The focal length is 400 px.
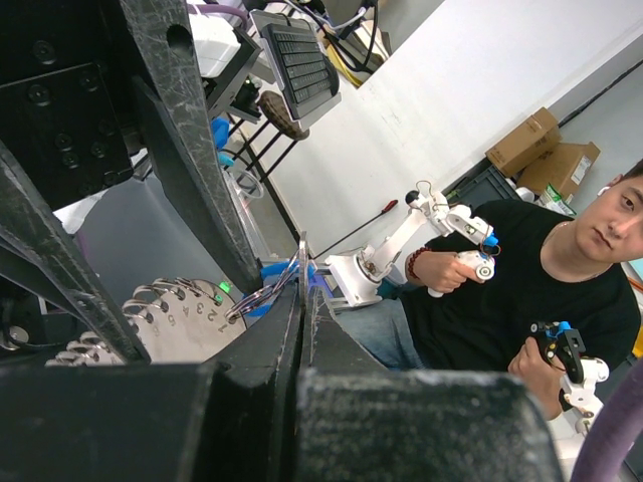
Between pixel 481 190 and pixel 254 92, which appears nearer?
pixel 254 92

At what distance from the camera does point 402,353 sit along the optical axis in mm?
1069

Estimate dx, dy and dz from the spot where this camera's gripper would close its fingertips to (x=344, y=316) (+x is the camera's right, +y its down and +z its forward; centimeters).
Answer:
(6.9, 16.6, 87.0)

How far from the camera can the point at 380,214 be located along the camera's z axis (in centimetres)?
239.2

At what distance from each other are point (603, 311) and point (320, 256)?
1.87m

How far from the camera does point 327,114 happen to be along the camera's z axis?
2676 millimetres

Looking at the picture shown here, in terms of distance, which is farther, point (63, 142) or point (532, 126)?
point (532, 126)

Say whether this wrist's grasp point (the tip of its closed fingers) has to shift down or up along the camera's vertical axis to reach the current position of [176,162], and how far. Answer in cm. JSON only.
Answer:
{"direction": "up", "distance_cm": 4.3}

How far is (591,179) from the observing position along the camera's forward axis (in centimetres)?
196.6

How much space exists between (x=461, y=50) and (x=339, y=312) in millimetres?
1857

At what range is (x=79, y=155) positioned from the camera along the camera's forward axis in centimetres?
14.1

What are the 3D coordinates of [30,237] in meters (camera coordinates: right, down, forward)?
(-0.071, -0.002, 0.096)

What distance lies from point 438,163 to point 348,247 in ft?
2.45

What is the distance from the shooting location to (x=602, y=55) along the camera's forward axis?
1781 mm

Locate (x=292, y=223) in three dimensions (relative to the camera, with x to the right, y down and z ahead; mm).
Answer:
(-186, -154, 2777)

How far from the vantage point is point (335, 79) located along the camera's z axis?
0.94 m

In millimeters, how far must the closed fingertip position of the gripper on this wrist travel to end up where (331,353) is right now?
69

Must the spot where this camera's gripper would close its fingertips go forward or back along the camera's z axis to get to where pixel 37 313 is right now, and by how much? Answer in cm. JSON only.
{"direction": "forward", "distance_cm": 34.0}

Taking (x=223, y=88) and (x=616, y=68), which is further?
(x=616, y=68)

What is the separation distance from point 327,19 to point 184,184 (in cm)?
57.1

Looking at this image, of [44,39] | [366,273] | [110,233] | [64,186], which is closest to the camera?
[44,39]

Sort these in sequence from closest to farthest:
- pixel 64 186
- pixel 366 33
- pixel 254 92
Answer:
1. pixel 64 186
2. pixel 254 92
3. pixel 366 33

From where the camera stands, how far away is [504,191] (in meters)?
1.92

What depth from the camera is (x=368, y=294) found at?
1.06 metres

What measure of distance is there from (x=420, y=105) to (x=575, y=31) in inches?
31.13

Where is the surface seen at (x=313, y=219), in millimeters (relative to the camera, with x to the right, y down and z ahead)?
(-37, -178, 2701)

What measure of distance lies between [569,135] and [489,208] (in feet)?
4.40
